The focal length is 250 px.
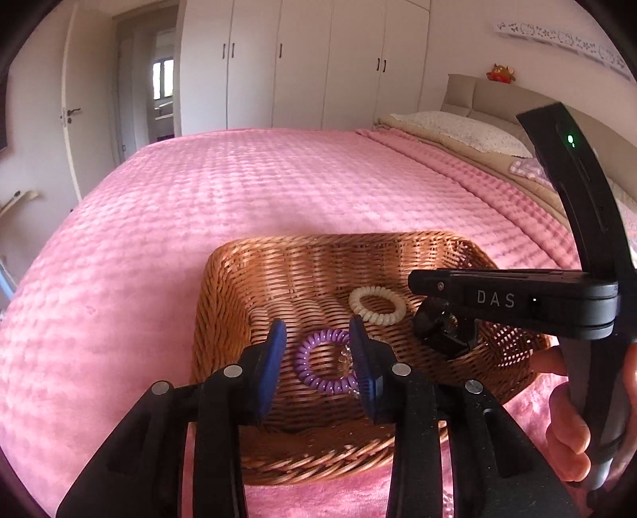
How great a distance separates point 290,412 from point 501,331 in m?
0.217

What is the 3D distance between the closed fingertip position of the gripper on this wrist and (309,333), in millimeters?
76

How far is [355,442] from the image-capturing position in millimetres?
101

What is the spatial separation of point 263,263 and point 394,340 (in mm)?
136

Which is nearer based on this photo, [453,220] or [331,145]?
[453,220]

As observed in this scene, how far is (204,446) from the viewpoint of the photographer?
4.3 cm

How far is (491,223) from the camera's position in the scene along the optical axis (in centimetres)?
47.6

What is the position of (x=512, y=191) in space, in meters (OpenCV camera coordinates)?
(0.661, -0.246, 0.613)

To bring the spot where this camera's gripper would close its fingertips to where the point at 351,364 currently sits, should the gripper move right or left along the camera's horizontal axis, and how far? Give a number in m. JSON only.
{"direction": "right", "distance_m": 0.025}

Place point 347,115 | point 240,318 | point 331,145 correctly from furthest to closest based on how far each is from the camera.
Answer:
1. point 347,115
2. point 331,145
3. point 240,318

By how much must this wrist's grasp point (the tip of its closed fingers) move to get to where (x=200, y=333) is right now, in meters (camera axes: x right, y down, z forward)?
(-0.074, 0.009, 0.006)

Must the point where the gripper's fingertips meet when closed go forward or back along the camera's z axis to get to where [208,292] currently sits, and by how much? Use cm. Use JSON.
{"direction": "forward", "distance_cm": 3.3}

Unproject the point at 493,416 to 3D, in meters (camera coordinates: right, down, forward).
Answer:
(0.053, 0.047, 0.049)

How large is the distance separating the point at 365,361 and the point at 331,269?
0.524 feet

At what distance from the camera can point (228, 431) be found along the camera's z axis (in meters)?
0.050

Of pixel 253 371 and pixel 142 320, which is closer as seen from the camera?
pixel 253 371

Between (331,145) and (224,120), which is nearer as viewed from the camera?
(331,145)

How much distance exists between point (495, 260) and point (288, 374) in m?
0.389

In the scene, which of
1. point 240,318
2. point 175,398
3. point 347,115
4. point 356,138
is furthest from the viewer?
point 347,115

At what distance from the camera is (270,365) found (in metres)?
0.083

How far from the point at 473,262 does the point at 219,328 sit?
10.54 inches

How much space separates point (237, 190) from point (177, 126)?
2094 millimetres

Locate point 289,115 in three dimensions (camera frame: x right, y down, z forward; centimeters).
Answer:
(-22.7, -116.8, 167.4)

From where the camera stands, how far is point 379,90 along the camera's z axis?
1.704 meters

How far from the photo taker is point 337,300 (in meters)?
0.240

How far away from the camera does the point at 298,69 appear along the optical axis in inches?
56.53

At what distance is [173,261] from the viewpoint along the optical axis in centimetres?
26.7
